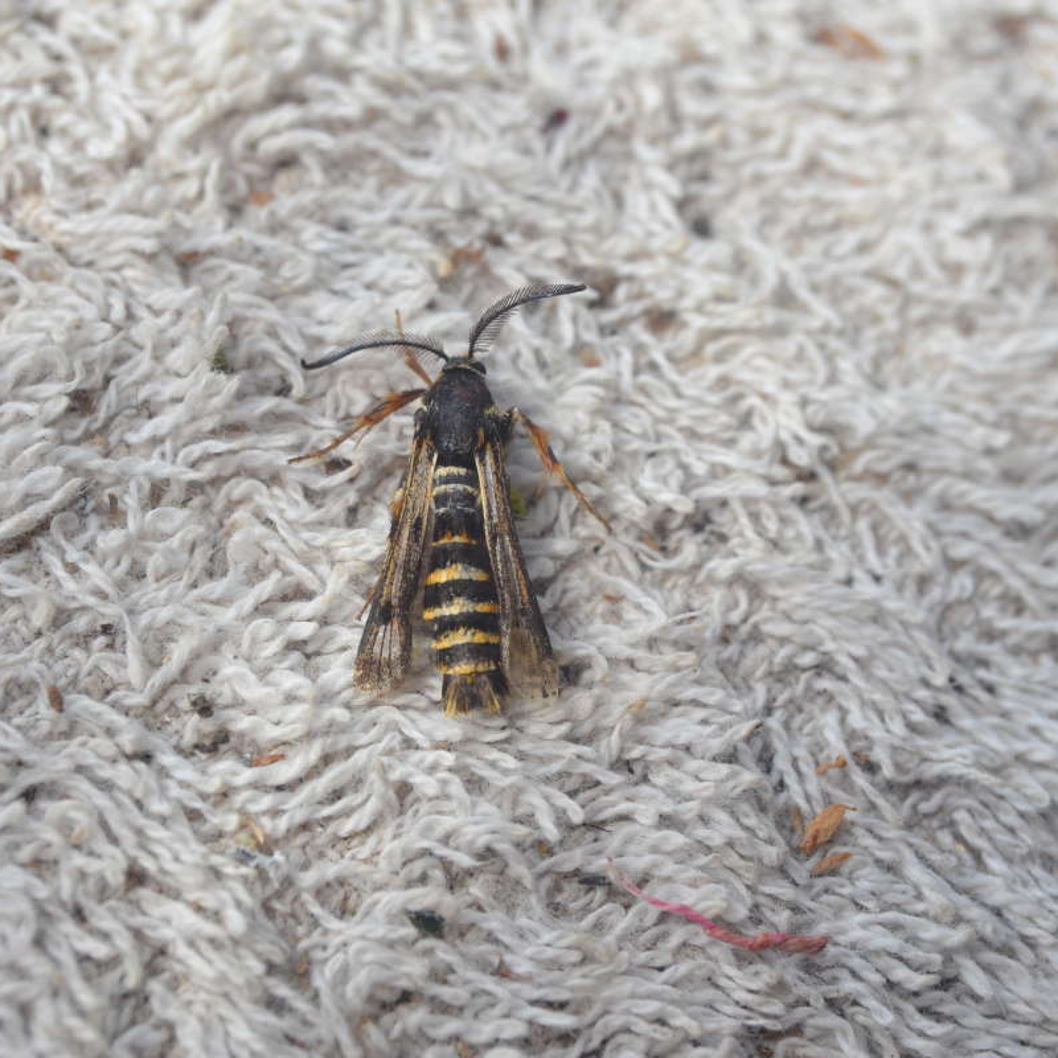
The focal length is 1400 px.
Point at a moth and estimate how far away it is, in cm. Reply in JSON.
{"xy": [458, 529], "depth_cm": 6.8}
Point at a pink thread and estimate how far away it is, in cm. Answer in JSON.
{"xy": [720, 931], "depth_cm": 6.3}
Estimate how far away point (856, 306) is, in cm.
8.1
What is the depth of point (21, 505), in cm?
6.7
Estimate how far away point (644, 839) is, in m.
0.065
